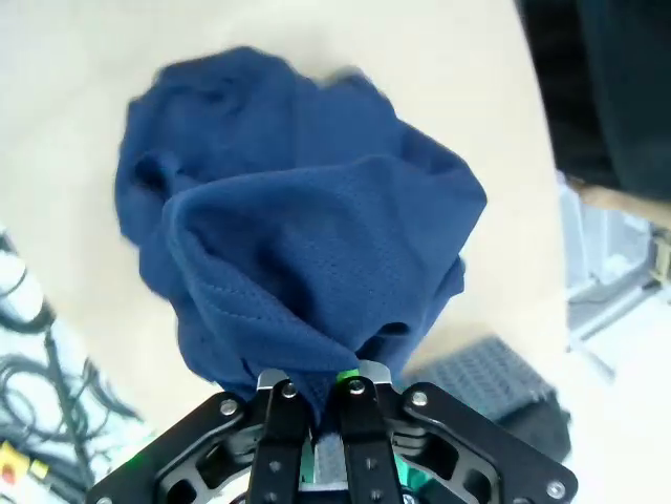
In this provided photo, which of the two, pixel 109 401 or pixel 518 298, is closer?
pixel 518 298

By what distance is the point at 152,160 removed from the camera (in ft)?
0.809

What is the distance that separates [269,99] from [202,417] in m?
0.229

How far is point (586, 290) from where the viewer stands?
1697mm

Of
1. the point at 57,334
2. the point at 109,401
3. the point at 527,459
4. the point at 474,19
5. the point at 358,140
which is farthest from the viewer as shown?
the point at 109,401

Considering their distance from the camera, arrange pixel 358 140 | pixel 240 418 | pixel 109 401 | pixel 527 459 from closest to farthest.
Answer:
1. pixel 527 459
2. pixel 240 418
3. pixel 358 140
4. pixel 109 401

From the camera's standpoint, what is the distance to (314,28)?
288mm

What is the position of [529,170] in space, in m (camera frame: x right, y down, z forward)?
(0.217, -0.102, 0.381)

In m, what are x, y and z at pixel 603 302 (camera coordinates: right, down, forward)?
(1.510, 0.230, 1.776)

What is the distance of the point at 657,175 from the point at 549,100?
7.75 inches

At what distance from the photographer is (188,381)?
419 millimetres

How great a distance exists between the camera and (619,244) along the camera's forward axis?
1.539 m

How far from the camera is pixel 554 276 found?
0.452 meters

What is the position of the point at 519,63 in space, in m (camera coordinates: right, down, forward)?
(0.191, -0.206, 0.327)

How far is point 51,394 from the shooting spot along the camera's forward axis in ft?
1.798

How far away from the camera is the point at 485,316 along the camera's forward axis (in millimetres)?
455

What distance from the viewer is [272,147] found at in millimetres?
253

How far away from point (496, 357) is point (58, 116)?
54.7 cm

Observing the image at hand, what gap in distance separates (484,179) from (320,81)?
19.6 centimetres

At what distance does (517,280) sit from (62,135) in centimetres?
53.1

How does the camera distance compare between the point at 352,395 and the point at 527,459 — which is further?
the point at 352,395

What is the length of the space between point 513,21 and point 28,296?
2.483 feet
